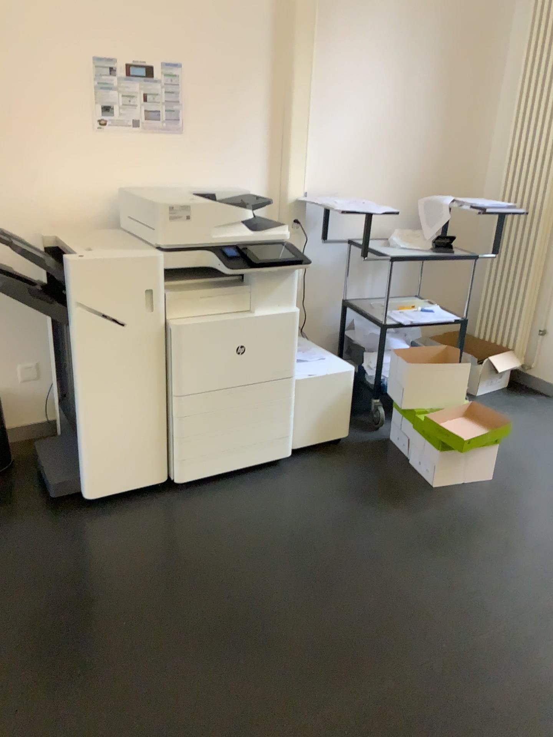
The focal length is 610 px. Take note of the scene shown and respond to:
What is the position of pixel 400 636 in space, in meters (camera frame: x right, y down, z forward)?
(0.39, 0.86, 1.92)

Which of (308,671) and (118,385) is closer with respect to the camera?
(308,671)

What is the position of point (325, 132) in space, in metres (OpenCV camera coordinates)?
(0.27, -1.21, 3.27)

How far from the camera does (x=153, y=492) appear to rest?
2590mm

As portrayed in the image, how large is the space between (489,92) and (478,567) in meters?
2.86

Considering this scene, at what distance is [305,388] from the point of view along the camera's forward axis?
282 centimetres

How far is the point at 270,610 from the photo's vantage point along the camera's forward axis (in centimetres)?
200

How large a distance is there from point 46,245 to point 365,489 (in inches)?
66.6

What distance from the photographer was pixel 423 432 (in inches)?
111

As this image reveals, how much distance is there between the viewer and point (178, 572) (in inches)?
84.4

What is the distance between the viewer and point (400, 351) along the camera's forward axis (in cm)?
310

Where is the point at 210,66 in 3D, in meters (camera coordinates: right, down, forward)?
(-0.30, -1.37, 2.85)

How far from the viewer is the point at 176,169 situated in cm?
293

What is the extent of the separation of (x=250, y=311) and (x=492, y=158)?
214 centimetres

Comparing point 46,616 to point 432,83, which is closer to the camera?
point 46,616

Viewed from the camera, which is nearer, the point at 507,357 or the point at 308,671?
the point at 308,671

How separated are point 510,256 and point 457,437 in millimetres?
1570

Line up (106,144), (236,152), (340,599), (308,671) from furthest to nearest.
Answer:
(236,152) > (106,144) > (340,599) > (308,671)

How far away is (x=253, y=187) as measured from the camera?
315cm

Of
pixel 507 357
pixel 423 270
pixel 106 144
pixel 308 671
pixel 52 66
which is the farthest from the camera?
pixel 423 270

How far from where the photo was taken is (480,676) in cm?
179

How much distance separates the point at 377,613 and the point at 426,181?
2662 millimetres

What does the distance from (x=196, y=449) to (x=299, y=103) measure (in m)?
1.80
